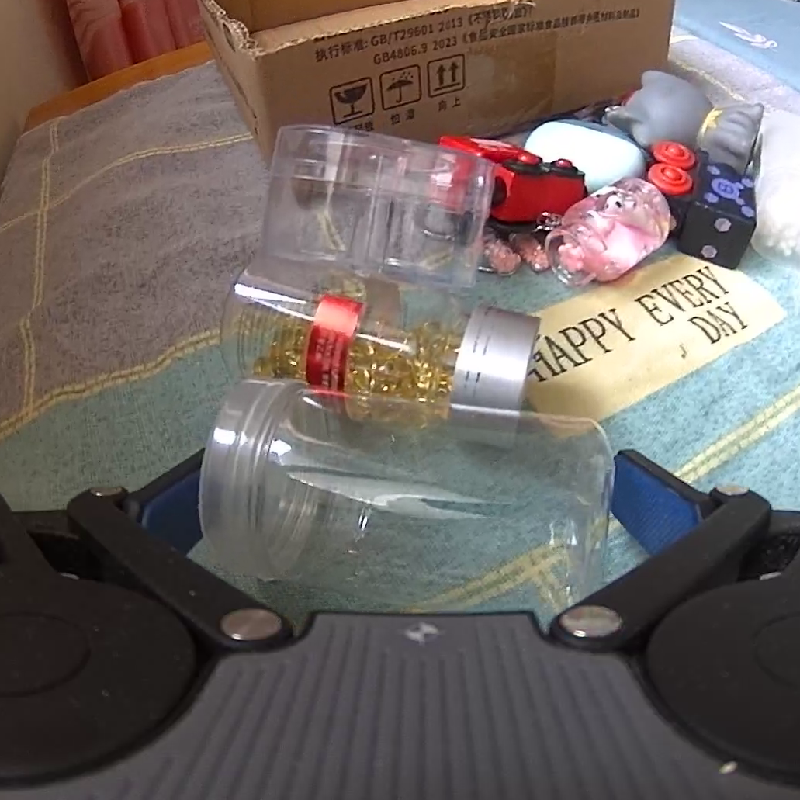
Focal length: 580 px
<question>What should the robot do to move the pink bottle near [619, 224] to where the silver lid near [498, 340] is? Give the distances along the camera's left/right, up/down and forward/back.</question>
<answer>left by 56 mm, down by 42 mm, back by 59 mm</answer>
<question>To place the cardboard box near [468, 32] at the pink bottle, which direction across the image would it travel, left or right?</question>
<answer>right</answer>
<question>Does the pink bottle come in narrower than 20 mm? (yes/no)</question>
<answer>no</answer>
<question>From the camera's point of view, does the cardboard box near [468, 32] need to move closer or farther to get to the silver lid?</question>
<answer>closer</answer>
